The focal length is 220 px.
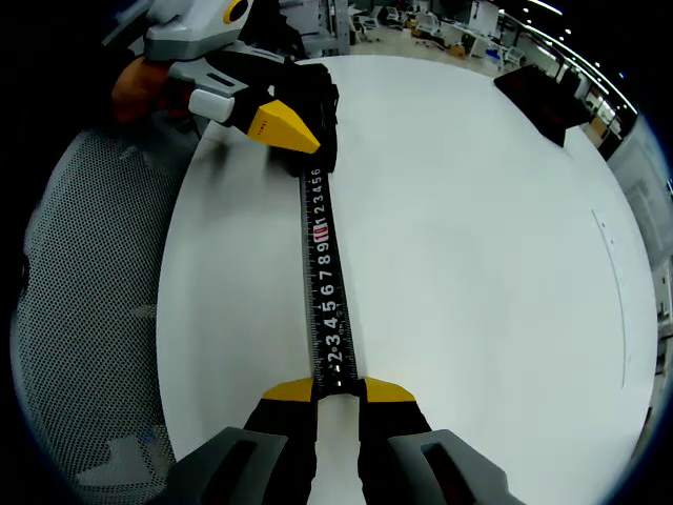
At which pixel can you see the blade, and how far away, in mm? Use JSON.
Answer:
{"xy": [321, 254], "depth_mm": 132}

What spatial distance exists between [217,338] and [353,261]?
0.11 meters

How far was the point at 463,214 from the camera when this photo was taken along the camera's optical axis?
0.16m

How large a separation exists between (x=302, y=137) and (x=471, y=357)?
193 millimetres

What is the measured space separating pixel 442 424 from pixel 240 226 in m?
0.21

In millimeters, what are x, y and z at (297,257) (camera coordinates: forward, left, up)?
(155, 30, 7)

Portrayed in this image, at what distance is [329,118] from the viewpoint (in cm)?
15.0

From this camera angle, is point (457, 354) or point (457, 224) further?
point (457, 224)

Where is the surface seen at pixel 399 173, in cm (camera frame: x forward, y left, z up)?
(17.5, -5.1, 8.1)

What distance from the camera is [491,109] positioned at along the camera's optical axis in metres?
0.22

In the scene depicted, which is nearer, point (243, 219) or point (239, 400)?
point (239, 400)

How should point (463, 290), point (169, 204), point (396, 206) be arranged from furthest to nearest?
point (169, 204), point (396, 206), point (463, 290)

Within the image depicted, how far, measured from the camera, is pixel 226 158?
0.645ft

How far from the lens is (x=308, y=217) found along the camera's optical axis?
0.481ft

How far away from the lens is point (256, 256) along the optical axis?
15.7 cm

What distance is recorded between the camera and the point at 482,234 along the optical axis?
15.4 cm

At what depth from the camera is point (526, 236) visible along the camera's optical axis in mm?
151

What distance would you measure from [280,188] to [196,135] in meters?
0.21
